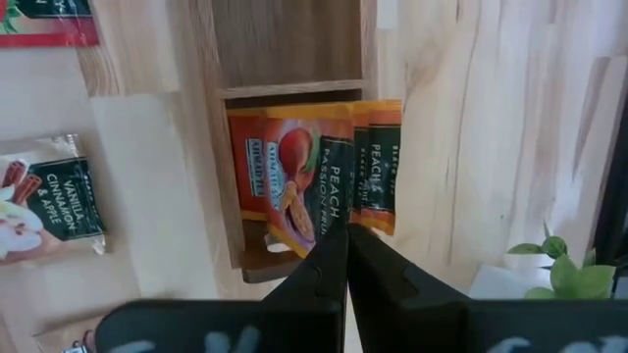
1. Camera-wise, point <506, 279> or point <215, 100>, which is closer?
That would be point <215, 100>.
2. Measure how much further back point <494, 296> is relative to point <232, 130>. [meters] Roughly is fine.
by 0.11 m
